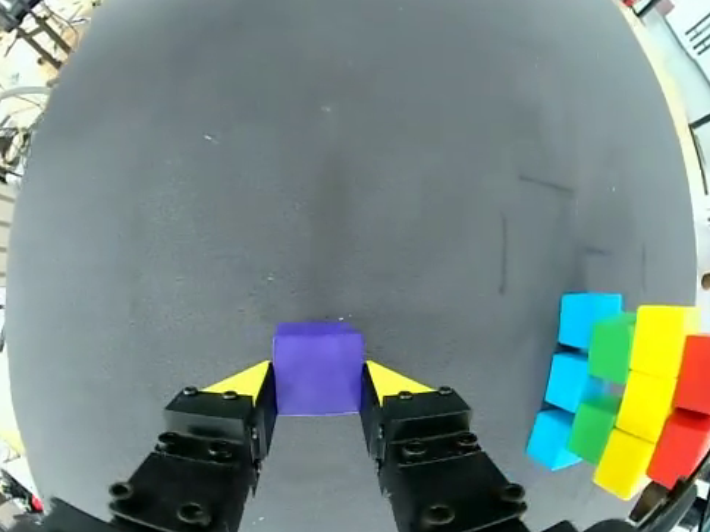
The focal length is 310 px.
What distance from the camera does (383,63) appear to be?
15.2 cm

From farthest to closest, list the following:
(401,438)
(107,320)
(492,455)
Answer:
(492,455)
(107,320)
(401,438)

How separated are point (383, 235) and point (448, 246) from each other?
0.109 feet

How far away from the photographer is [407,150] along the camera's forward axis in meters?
0.15

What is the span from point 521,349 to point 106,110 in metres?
0.29

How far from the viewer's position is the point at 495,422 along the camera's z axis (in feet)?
0.49

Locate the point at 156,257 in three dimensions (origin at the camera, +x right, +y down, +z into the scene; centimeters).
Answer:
(-9.9, -0.4, 13.2)

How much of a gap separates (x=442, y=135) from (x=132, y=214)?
172 mm

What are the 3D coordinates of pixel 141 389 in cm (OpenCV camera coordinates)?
(-11.2, 6.8, 12.8)

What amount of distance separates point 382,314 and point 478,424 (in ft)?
0.29

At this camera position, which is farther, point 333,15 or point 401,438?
point 333,15

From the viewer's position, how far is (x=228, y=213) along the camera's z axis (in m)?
0.14

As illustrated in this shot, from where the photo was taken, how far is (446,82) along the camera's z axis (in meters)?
0.15

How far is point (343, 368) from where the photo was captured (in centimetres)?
10.4

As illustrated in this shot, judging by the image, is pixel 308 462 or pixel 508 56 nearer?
pixel 308 462

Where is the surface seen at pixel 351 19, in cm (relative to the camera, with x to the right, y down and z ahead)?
(0.1, -15.6, 15.1)

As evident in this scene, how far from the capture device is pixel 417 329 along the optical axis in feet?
0.48

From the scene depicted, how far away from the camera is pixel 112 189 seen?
0.13 m

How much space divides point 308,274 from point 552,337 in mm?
145

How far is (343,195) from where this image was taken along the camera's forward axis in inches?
5.70

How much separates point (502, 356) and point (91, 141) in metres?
0.28

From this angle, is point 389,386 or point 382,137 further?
point 382,137

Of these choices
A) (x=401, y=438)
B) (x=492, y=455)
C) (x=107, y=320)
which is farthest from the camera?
(x=492, y=455)
